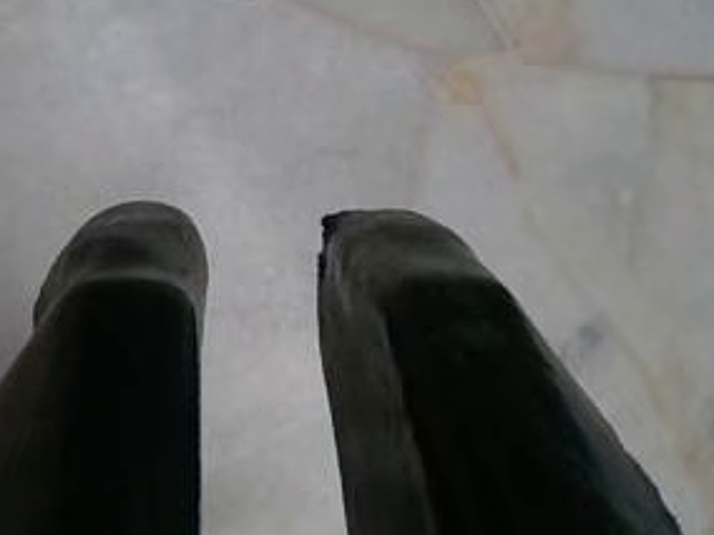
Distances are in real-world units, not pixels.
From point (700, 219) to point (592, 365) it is 12cm.
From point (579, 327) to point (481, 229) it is 9cm.
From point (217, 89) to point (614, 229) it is 28cm.
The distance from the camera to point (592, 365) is 70cm.
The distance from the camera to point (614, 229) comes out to 70cm.
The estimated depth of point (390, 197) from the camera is 66cm.
